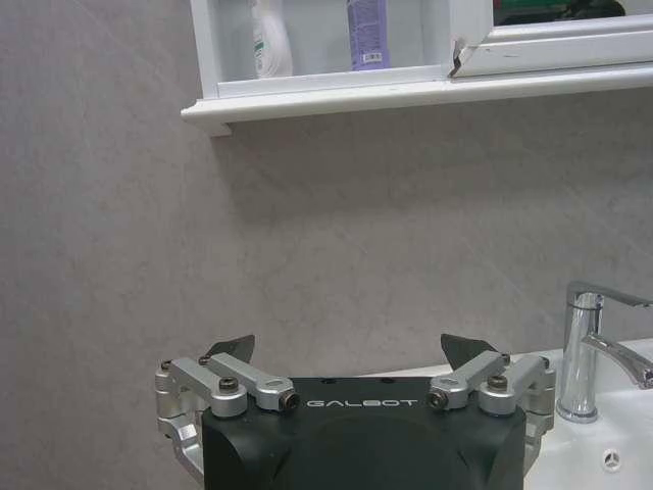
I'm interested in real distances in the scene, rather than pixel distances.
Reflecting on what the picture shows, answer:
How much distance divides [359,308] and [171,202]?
0.305 m

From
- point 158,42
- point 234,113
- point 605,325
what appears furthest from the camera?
point 605,325

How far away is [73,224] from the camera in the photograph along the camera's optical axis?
1.823 feet

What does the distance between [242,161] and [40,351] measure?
40.3 centimetres

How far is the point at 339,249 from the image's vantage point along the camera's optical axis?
1.893ft

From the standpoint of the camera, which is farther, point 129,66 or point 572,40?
point 129,66

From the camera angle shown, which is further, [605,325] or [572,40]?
[605,325]

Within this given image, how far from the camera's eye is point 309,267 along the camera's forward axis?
578 mm

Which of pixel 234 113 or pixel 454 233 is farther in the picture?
pixel 454 233

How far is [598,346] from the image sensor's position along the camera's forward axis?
20.13 inches

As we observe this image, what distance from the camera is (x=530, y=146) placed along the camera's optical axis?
22.67 inches

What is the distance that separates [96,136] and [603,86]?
2.098 feet

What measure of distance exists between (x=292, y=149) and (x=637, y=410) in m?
0.609

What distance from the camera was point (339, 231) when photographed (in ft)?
1.881

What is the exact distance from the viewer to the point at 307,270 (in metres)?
0.578

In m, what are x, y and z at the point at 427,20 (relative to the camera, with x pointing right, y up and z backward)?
(0.122, 0.295, -0.514)

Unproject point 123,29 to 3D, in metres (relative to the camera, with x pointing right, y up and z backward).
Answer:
(-0.274, 0.293, -0.527)

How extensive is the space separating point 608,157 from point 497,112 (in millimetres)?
183

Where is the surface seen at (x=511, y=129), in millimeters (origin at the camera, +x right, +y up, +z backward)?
(255, 173, -570)

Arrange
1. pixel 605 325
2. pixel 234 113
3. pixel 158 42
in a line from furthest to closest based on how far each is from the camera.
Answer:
pixel 605 325 > pixel 158 42 > pixel 234 113

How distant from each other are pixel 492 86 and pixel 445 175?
0.490ft

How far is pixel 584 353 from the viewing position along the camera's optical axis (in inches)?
21.16

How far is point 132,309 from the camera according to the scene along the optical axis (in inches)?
22.65
